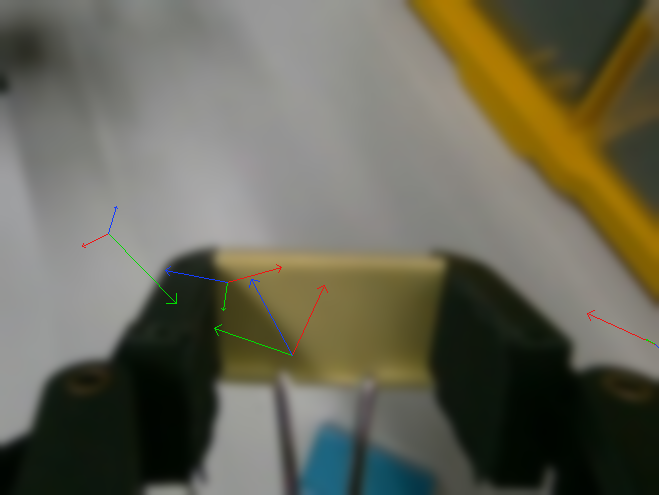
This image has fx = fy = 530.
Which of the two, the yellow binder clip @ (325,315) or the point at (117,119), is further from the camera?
The point at (117,119)
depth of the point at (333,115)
About 261 mm
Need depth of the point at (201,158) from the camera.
About 253 mm
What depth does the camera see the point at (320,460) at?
About 180 mm
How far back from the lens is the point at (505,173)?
About 244 mm
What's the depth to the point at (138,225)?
About 238 mm
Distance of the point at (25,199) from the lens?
About 245 mm
